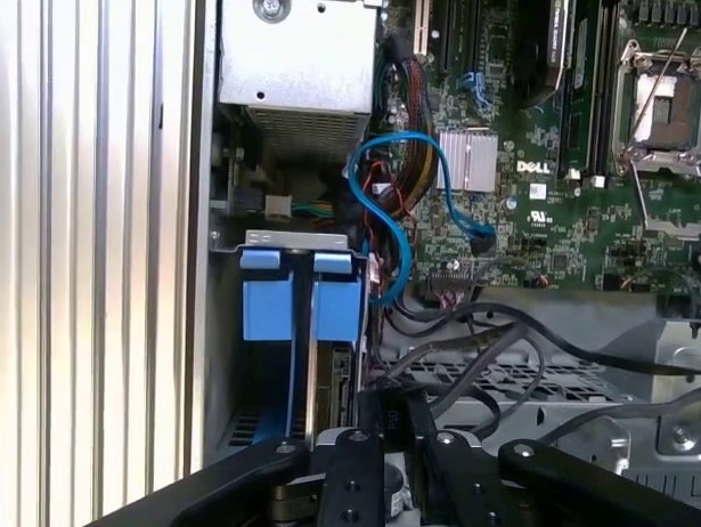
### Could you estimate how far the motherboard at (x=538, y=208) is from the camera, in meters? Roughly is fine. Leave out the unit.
0.35

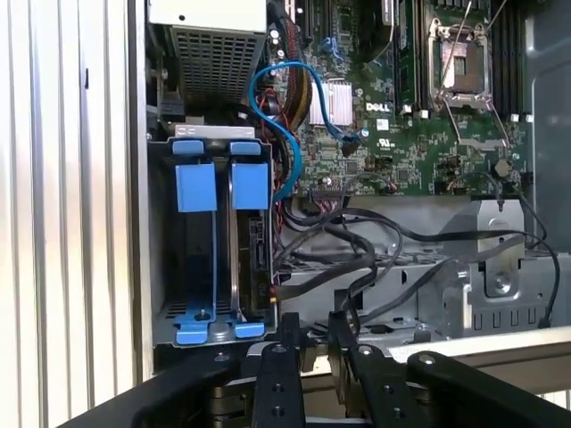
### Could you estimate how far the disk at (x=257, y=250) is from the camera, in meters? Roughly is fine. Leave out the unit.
0.21

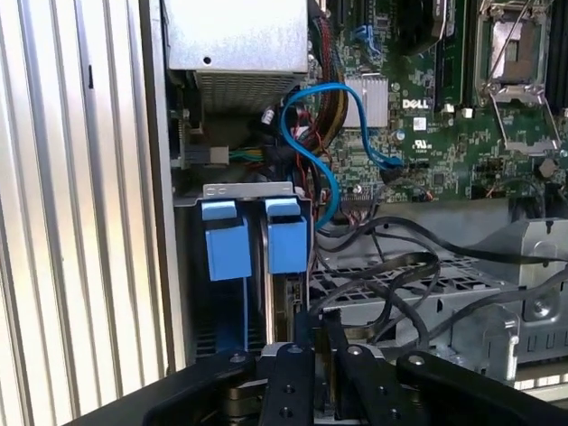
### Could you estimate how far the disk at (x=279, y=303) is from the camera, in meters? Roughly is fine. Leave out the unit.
0.19

